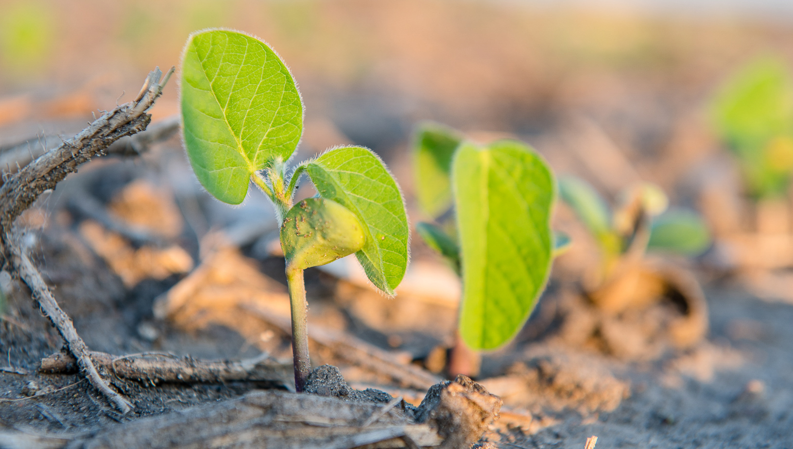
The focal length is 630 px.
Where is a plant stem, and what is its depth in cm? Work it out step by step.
Location: (299, 326)
Endpoints: (294, 269), (302, 390)
Size in pixels = √((302 - 294)² + (390 - 269)²) = 121 px
True size ≈ 2.0 cm
Distance = focal length × true size / size in pixels = 630 × 2.0 / 121 = 10.4 cm
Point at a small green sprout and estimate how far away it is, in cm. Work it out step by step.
Location: (260, 150)
Endpoints: (190, 36), (387, 292)
Size in pixels = √((387 - 190)² + (292 - 36)²) = 323 px
True size ≈ 5.1 cm
Distance = focal length × true size / size in pixels = 630 × 5.1 / 323 = 9.9 cm
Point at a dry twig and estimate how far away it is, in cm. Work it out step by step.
Location: (174, 367)
Endpoints: (41, 362), (291, 372)
Size in pixels = √((291 - 41)² + (372 - 362)²) = 250 px
True size ≈ 4.4 cm
Distance = focal length × true size / size in pixels = 630 × 4.4 / 250 = 11.1 cm
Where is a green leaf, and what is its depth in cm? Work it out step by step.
Location: (501, 237)
Endpoints: (496, 346), (506, 140)
Size in pixels = √((506 - 496)² + (346 - 140)²) = 206 px
True size ≈ 3.9 cm
Distance = focal length × true size / size in pixels = 630 × 3.9 / 206 = 11.9 cm
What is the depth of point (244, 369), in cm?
11.7
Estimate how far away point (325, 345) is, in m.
0.145
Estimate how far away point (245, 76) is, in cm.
10.1
